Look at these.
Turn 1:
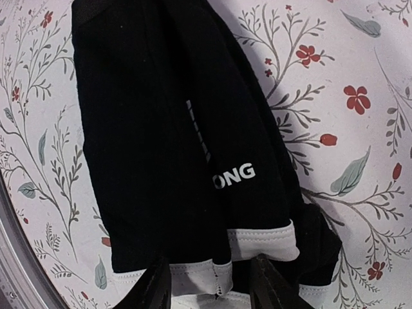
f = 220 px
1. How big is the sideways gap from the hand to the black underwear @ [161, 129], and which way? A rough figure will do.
20 mm left
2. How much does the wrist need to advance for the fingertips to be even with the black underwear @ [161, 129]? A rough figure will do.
~22 mm
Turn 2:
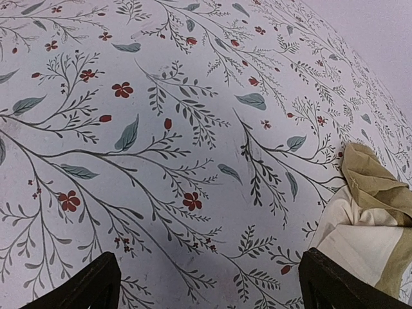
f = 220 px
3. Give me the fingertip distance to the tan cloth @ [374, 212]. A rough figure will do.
~208 mm
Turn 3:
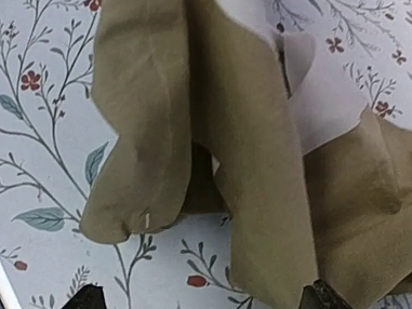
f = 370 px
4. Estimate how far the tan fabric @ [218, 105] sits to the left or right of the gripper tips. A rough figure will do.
6 mm right
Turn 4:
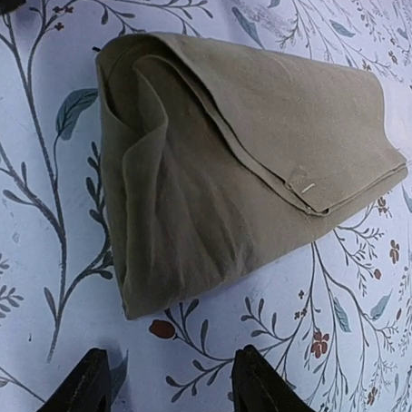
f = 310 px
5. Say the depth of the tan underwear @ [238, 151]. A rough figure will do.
~124 mm
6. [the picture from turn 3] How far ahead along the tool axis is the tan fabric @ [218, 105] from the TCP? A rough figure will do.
~56 mm
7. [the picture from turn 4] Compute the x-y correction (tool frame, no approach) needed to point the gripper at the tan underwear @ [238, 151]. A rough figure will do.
28 mm right / 54 mm up
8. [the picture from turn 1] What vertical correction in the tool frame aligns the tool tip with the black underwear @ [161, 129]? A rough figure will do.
58 mm up
